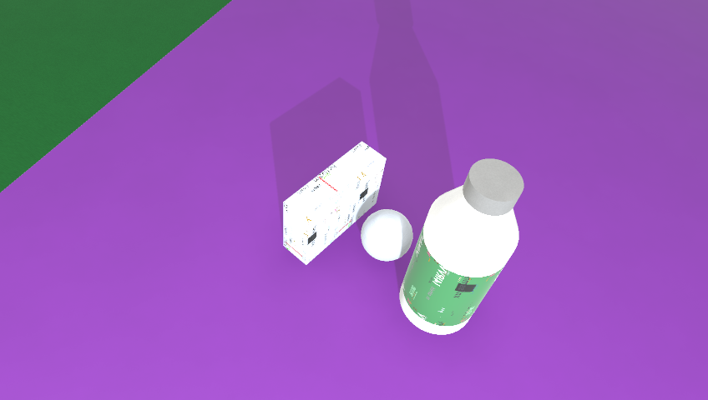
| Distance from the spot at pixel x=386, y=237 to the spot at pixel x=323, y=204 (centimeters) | 5 |
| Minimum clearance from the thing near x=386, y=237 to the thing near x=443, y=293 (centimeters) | 1 |
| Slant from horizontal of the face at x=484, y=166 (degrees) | 0 |
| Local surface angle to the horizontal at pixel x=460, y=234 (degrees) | 62 |
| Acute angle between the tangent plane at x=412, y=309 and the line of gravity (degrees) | 1 |
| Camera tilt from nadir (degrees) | 38 |
